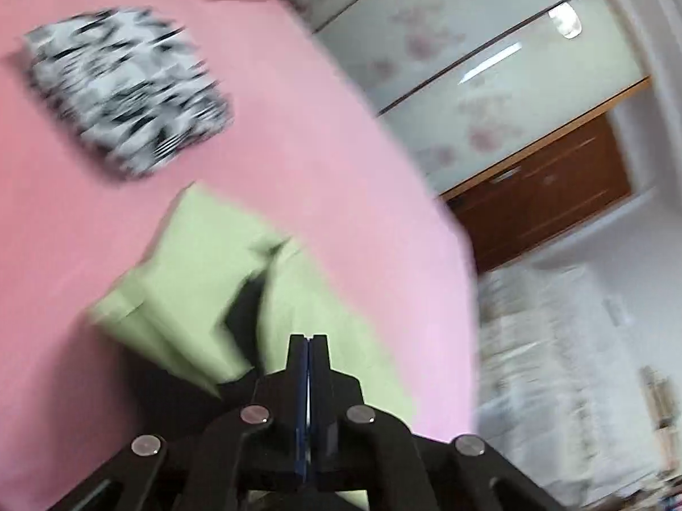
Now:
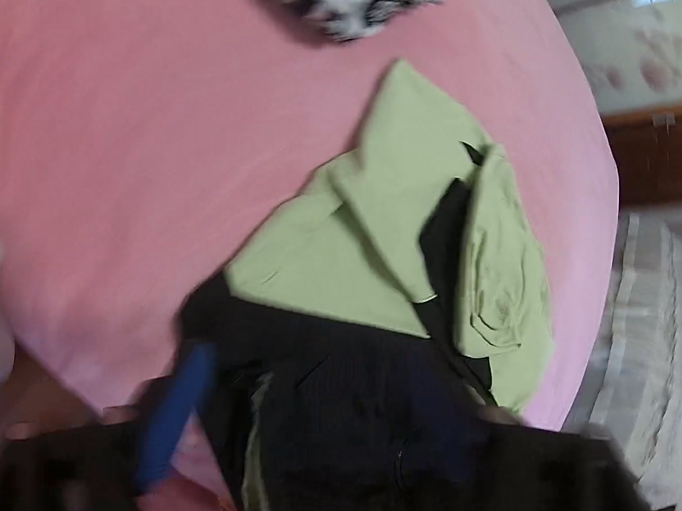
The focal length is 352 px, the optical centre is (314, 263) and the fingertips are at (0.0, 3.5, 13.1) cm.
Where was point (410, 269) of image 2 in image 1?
[207, 355]
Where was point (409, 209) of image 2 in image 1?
[200, 307]
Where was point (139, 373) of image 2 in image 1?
[12, 443]
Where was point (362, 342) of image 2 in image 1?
[177, 424]
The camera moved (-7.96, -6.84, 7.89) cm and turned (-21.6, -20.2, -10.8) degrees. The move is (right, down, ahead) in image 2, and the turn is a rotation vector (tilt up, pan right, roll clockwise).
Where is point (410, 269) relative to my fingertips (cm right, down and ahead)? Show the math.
Match in image 1: (207, 355)
Lens distortion: too large to triangulate
Estimated depth ~ 36.1 cm
Right of the camera ~ 10.2 cm
Down from the camera ~ 0.7 cm
From the fingertips = (right, down, depth) - fingertips = (10.2, 0.7, 36.1) - (0.0, 3.5, 13.1) = (10.2, -2.8, 23.0) cm
Between the fingers? no
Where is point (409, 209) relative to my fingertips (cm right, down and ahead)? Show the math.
Match in image 1: (200, 307)
Lens distortion: too large to triangulate
Estimated depth ~ 35.5 cm
Right of the camera ~ 10.0 cm
Down from the camera ~ -5.6 cm
From the fingertips = (right, down, depth) - fingertips = (10.0, -5.6, 35.5) - (0.0, 3.5, 13.1) = (10.0, -9.1, 22.4) cm
Between the fingers? no
